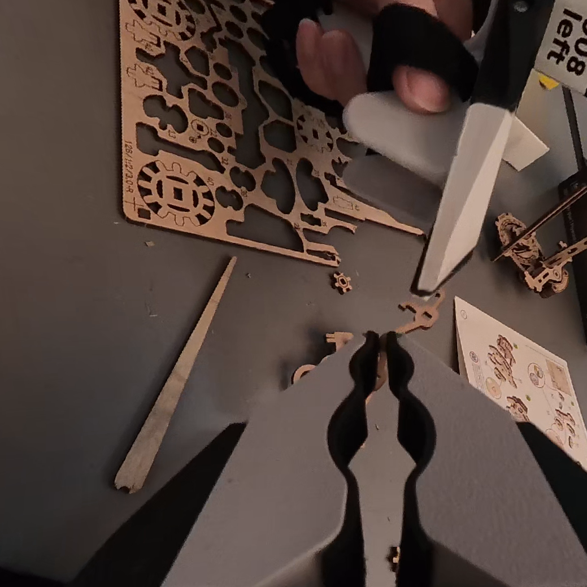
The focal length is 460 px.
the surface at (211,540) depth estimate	0.070m
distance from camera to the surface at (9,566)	0.135m
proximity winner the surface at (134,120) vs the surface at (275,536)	the surface at (275,536)
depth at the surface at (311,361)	0.215m
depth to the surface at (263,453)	0.087m
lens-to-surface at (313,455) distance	0.084m
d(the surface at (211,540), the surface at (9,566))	0.100m
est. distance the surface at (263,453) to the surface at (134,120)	0.173m
